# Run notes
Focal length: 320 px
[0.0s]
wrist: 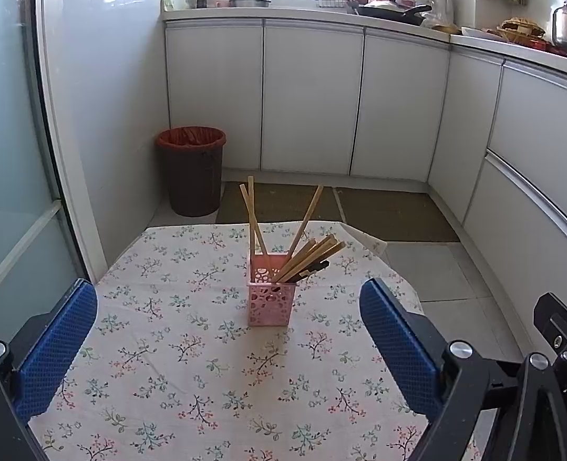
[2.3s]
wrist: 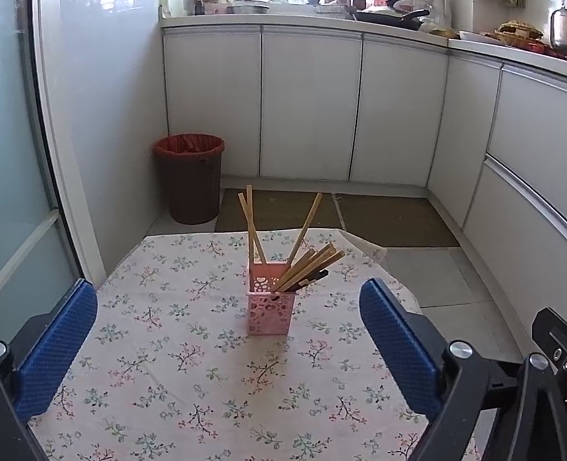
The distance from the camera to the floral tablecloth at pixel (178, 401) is 396 millimeters.
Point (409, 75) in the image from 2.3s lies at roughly 1170 millimeters from the camera.
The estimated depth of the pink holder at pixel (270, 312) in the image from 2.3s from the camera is 492 millimeters.
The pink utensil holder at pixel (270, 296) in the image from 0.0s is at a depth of 486 millimeters.
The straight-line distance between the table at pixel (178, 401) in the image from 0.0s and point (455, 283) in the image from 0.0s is 974 millimeters.
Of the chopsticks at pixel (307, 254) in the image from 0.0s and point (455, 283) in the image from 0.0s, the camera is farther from point (455, 283) in the image from 0.0s.
